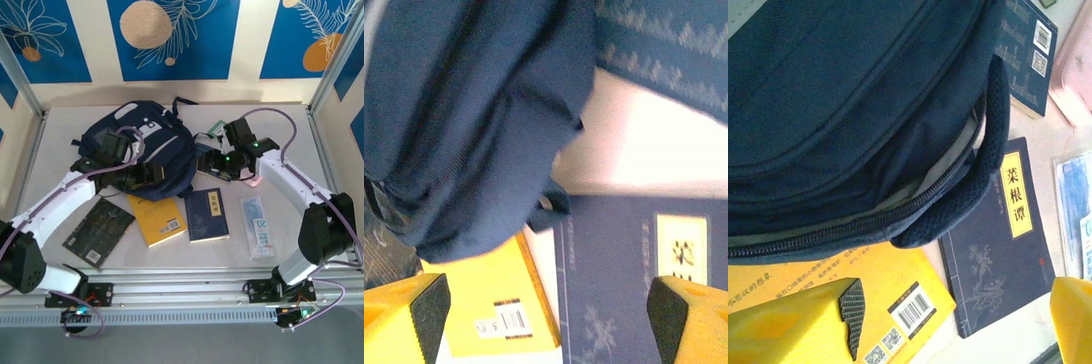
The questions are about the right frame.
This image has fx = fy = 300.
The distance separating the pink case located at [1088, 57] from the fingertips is 40 cm.
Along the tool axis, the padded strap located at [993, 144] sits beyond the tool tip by 12 cm.
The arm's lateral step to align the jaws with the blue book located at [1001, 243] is 5 cm right.
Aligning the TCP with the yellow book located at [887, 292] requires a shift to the left.
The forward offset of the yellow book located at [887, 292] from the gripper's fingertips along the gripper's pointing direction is 11 cm.
